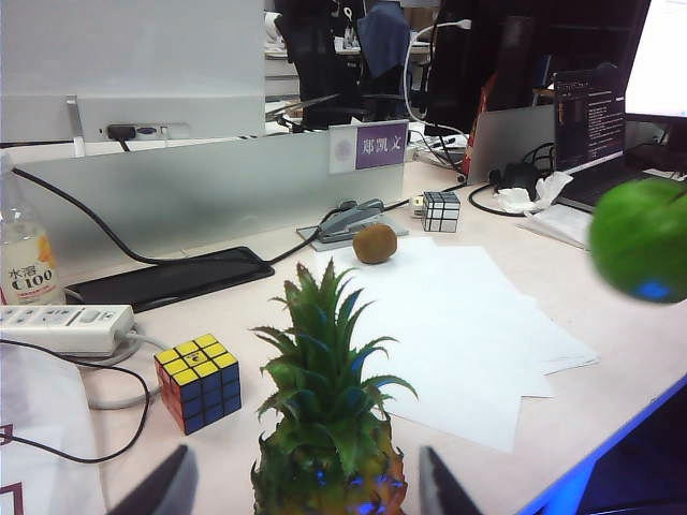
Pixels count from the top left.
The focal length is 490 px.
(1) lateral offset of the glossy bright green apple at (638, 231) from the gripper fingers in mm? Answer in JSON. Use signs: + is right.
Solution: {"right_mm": 180}
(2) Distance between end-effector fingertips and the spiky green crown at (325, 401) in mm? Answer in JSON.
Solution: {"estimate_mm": 188}
